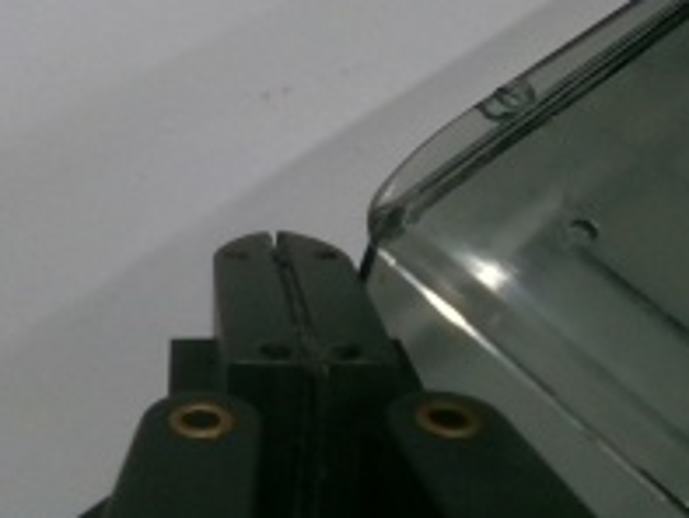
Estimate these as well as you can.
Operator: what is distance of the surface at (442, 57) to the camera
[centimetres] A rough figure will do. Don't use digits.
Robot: Eighteen centimetres.
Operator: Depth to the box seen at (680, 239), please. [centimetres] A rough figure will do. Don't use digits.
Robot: Fifteen centimetres.
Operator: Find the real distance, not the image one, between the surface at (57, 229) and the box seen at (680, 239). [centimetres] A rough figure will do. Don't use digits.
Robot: Eleven centimetres.
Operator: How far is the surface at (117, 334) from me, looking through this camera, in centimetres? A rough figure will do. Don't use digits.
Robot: Twelve centimetres.
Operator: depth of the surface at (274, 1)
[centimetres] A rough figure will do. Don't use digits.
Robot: Eighteen centimetres.
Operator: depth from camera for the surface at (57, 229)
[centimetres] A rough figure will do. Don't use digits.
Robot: Thirteen centimetres.
